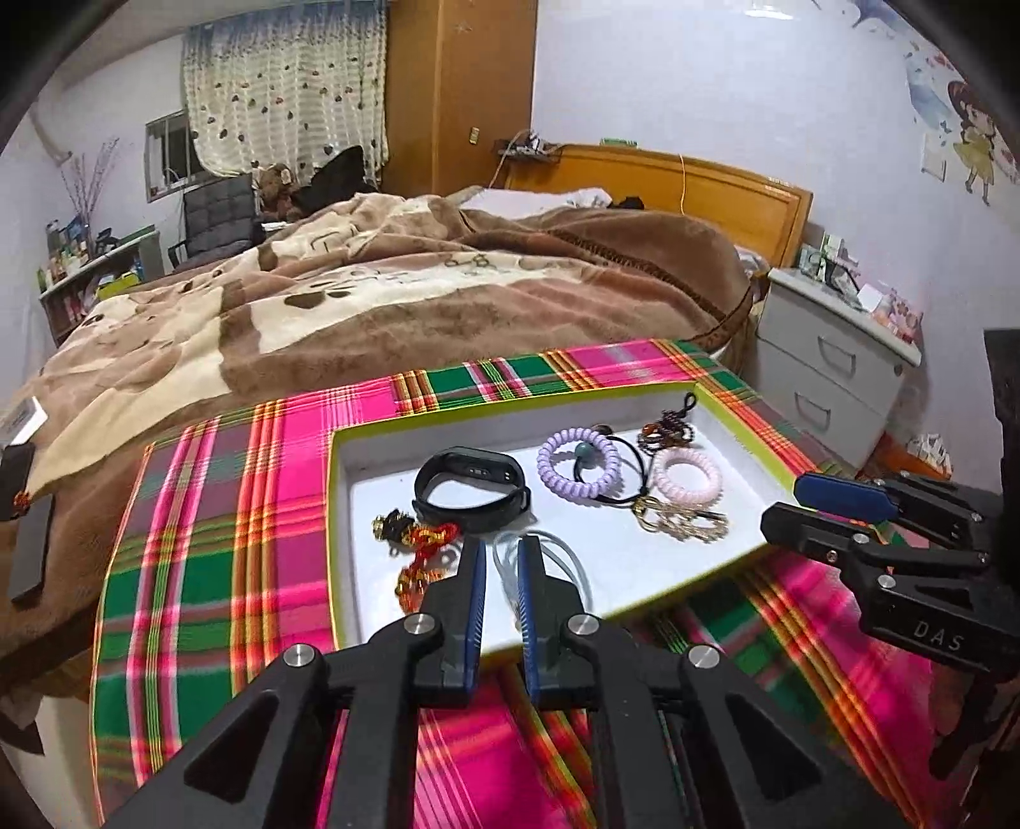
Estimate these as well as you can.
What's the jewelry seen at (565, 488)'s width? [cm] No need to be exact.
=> around 5 cm
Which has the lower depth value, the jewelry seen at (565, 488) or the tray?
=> the tray
